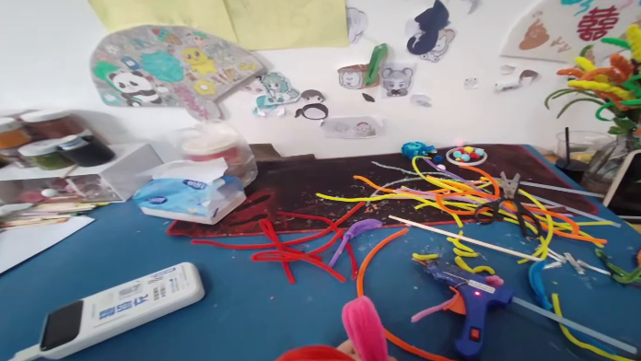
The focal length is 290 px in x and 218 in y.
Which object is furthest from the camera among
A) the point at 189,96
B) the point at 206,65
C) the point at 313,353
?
the point at 189,96

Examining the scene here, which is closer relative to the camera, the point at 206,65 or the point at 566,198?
the point at 566,198

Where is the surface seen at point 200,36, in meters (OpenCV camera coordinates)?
(-0.200, -0.327, 0.537)

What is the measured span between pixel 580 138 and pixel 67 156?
1025 mm

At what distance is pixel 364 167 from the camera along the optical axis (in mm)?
640

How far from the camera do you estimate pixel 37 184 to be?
2.491 ft

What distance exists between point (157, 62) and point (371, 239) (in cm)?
56.8

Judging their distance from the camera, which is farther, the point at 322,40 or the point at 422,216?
the point at 322,40

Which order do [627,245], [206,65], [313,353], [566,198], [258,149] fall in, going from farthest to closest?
[258,149]
[206,65]
[566,198]
[627,245]
[313,353]

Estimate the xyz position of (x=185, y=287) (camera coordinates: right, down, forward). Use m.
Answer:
(-0.159, 0.173, 0.390)

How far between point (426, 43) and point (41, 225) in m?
0.829

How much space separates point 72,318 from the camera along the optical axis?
381mm

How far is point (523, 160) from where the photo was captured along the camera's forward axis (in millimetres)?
565

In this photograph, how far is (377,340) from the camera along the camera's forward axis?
19.1 cm

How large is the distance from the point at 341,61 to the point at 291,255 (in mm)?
462

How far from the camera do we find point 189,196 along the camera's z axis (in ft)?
1.691

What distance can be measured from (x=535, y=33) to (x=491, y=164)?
32.8cm

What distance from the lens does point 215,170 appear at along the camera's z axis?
516 millimetres

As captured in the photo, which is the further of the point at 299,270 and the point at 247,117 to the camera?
the point at 247,117

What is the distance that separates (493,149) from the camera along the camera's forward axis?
0.625 meters

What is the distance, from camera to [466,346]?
0.266 meters

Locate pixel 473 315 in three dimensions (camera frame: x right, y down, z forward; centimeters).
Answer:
(16.4, 19.1, 29.0)

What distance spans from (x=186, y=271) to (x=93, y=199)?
426 millimetres
